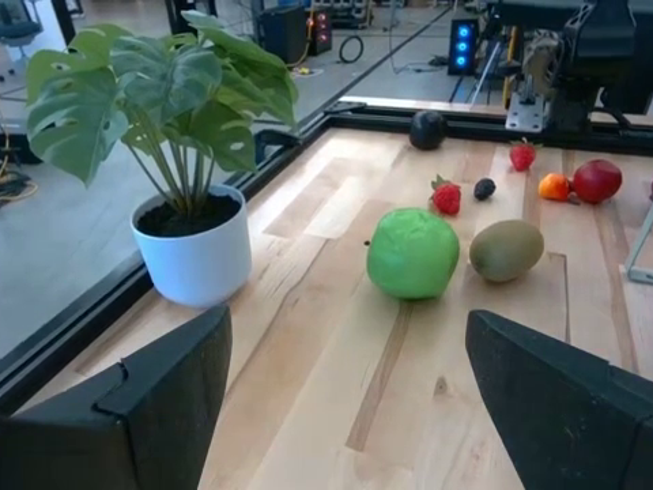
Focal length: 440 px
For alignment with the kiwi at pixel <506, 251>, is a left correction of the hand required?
No.

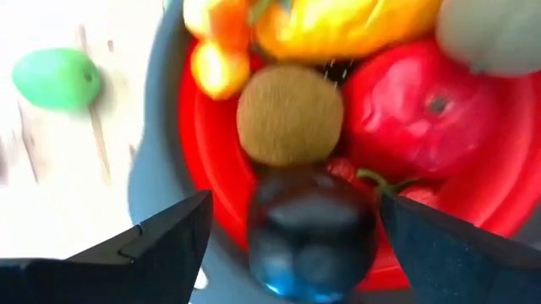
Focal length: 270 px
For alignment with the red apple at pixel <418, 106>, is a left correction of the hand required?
No.

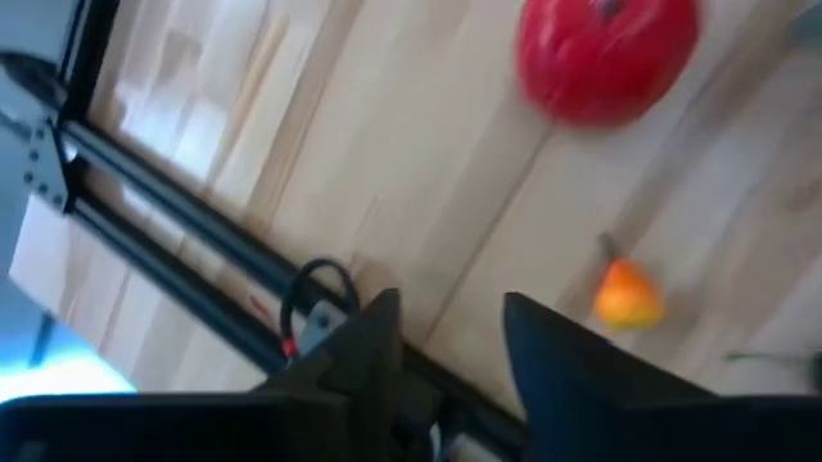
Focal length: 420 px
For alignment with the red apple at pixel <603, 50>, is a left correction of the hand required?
No.

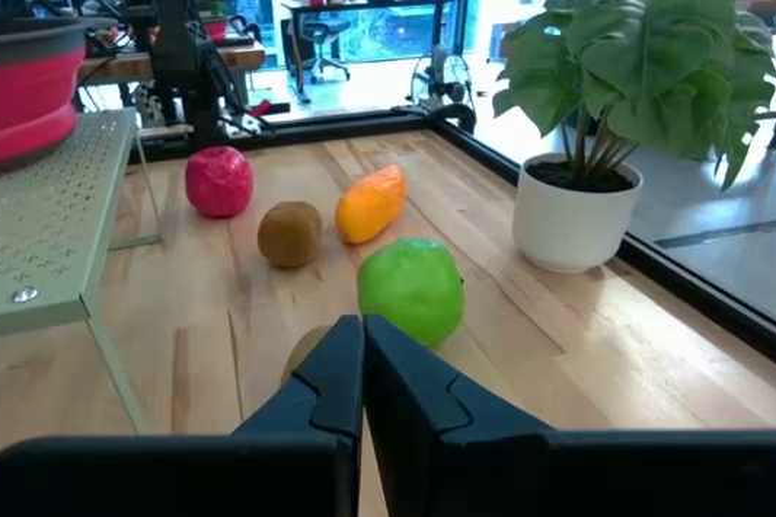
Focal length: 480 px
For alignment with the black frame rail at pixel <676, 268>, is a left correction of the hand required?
No.

